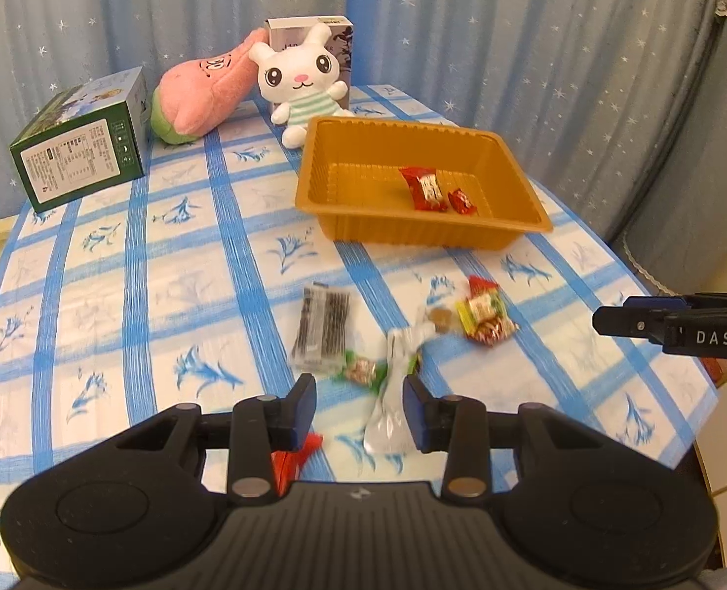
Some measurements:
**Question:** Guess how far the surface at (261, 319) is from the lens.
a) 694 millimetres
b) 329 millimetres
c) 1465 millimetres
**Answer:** b)

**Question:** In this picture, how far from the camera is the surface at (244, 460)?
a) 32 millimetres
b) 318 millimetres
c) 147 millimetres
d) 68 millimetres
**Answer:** d)

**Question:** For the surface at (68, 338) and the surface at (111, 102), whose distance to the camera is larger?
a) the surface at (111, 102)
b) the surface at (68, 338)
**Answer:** a)

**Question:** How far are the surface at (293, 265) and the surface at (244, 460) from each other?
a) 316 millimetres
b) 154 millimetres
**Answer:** a)

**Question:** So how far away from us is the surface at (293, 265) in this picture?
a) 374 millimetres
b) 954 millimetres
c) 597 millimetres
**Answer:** a)

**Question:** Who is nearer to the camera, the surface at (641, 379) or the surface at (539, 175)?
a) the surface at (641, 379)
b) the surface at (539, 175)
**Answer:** a)

